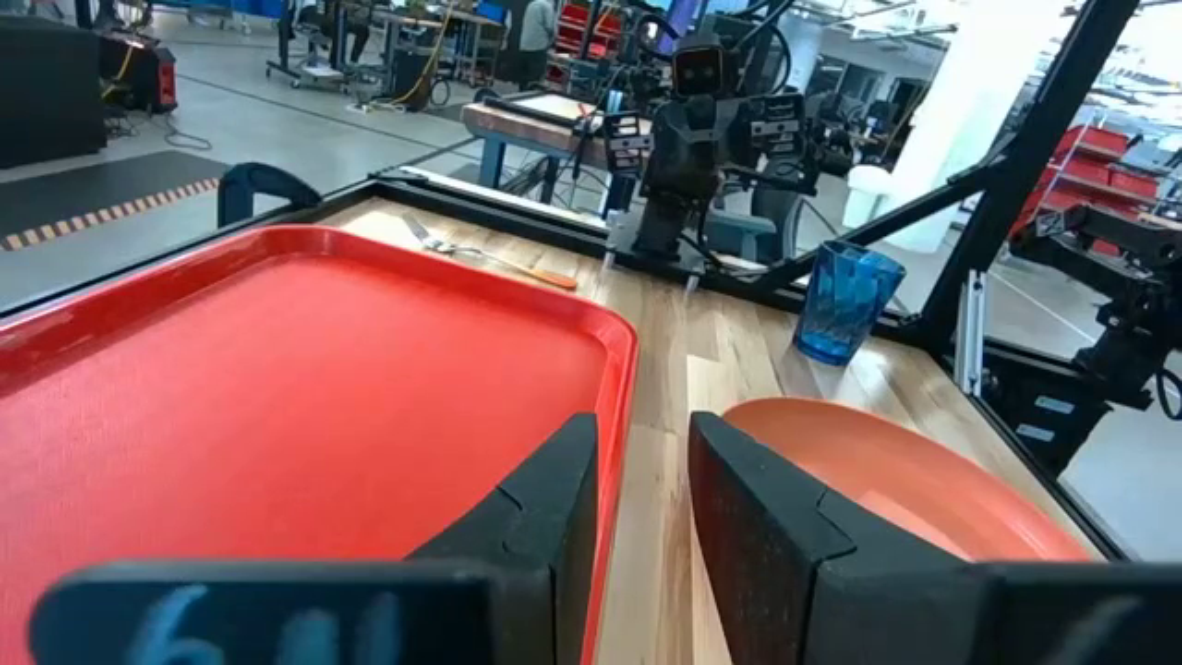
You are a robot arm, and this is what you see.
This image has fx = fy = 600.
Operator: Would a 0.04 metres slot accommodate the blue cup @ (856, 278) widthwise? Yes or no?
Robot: no
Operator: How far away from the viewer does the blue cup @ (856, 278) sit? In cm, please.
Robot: 59.8 centimetres
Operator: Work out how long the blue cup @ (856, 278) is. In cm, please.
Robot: 12.9 centimetres
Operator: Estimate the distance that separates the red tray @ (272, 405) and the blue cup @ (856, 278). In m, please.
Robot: 0.525 metres
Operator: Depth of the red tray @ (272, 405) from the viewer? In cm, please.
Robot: 35.7 centimetres
